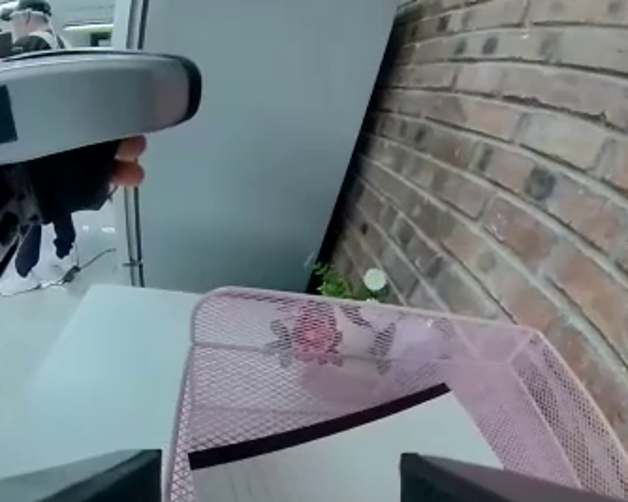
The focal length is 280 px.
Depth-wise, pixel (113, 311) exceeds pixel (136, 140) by 0.35 m.
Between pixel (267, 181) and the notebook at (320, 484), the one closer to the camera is the notebook at (320, 484).
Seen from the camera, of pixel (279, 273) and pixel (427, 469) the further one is pixel (279, 273).
